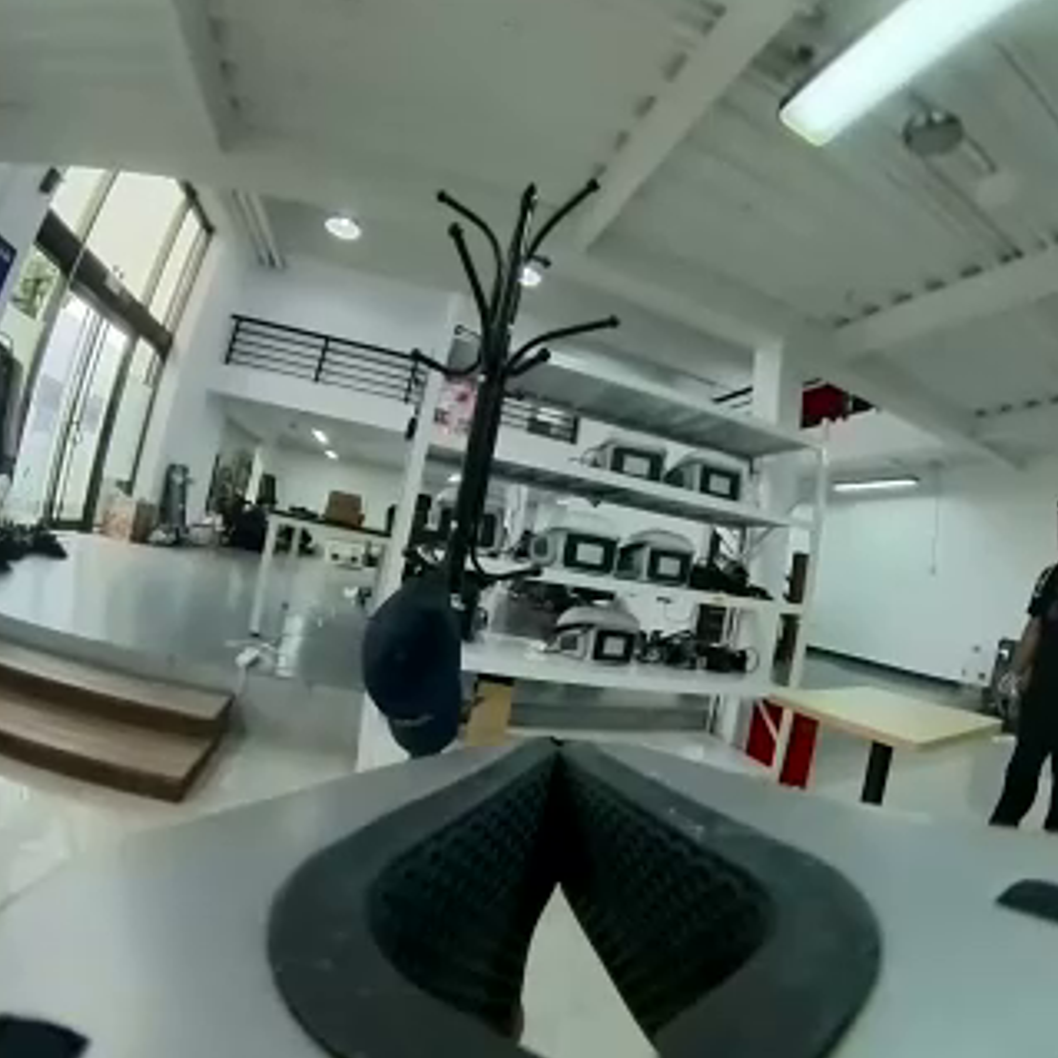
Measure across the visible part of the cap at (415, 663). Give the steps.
Physical size ≈ 12.7 cm
Opposite edges: (362, 667), (458, 660)
Size in pixels = √((458 − 362)² + (667 − 660)²) = 96 px
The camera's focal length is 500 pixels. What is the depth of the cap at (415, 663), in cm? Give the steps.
Depth = focal length × physical size ÷ size in pixels = 500 × 12.7 ÷ 96 = 66.1 cm
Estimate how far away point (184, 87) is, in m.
1.472
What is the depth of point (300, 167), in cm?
205.2
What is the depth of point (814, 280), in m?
2.586
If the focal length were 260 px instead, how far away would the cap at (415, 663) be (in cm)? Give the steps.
Depth = focal length × physical size ÷ size in pixels = 260 × 12.7 ÷ 96 = 34.4 cm
